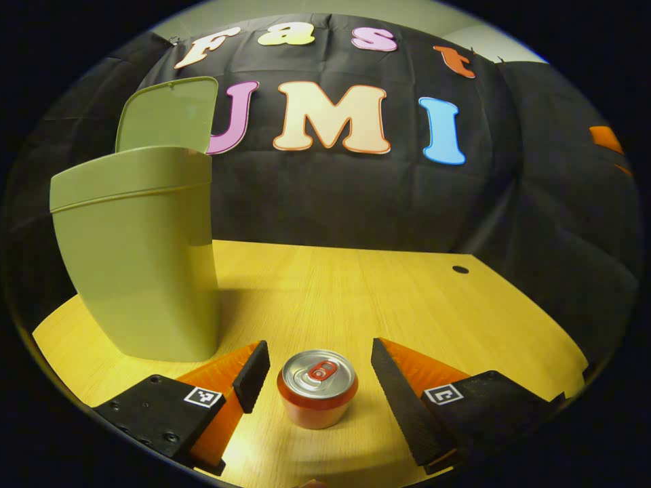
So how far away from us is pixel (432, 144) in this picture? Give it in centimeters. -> 55.8
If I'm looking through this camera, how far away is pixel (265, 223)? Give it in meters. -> 0.690
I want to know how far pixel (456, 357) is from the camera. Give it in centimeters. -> 23.9
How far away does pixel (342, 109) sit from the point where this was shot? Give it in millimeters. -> 533
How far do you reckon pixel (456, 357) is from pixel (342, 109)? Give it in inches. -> 28.7
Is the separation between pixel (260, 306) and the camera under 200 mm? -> No
